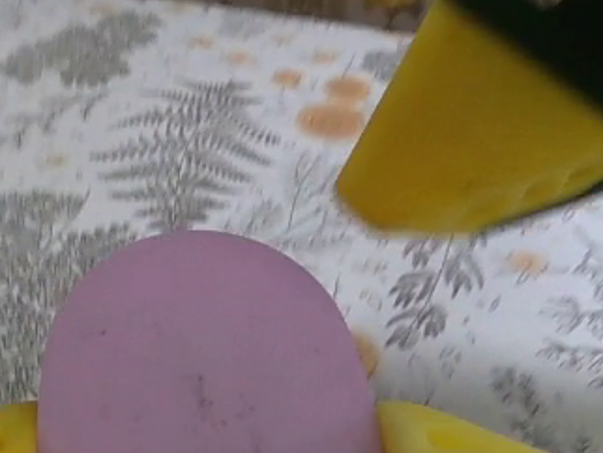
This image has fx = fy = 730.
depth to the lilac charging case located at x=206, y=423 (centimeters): 8.2
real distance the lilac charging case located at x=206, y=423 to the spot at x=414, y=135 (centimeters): 10.2
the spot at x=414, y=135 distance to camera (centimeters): 16.8
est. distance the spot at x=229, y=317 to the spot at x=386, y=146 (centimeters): 8.6
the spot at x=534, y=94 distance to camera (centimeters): 17.0
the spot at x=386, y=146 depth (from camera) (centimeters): 16.7
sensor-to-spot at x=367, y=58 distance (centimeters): 49.3
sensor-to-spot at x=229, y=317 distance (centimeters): 9.2
